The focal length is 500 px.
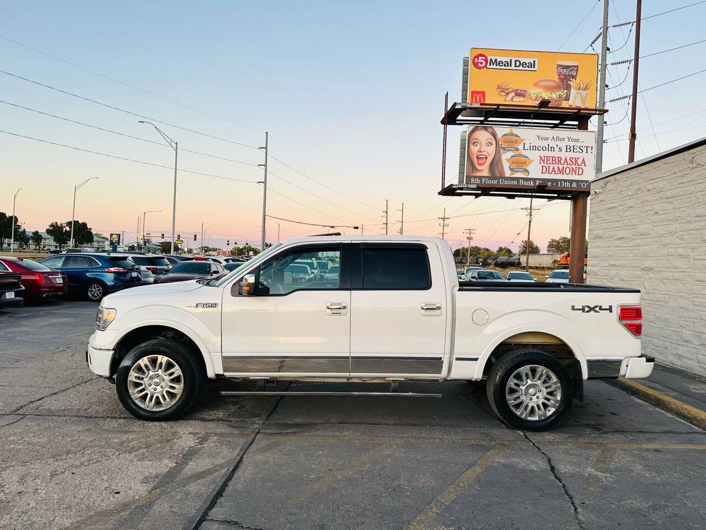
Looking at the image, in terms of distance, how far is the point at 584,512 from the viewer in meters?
3.53

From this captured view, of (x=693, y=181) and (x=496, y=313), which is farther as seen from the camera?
(x=693, y=181)

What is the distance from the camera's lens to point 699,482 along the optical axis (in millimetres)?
4059

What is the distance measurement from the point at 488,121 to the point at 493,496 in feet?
56.6

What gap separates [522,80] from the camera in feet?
62.4

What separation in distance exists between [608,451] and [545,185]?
578 inches

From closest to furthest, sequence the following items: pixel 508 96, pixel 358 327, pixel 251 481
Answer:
pixel 251 481
pixel 358 327
pixel 508 96

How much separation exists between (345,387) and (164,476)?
2.71 meters

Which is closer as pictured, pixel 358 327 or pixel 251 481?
pixel 251 481

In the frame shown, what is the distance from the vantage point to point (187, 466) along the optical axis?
4141 millimetres

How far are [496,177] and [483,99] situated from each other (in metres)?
3.04

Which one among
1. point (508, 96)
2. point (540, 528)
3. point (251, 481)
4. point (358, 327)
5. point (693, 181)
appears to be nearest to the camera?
point (540, 528)

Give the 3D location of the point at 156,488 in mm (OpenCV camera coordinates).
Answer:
(-1478, 1677, 3758)

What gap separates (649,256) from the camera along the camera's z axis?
8961 mm

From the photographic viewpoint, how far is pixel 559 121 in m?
18.7

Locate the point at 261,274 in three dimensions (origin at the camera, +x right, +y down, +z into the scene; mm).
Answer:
(-967, 102, 5297)

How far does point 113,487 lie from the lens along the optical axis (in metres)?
3.76

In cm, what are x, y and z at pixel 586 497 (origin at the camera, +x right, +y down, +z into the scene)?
(175, 174, 375)

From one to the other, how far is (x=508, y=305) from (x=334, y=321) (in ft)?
5.93

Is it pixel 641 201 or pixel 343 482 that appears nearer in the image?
pixel 343 482

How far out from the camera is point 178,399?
17.1 ft

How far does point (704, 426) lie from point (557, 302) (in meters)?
2.18

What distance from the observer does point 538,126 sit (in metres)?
18.6
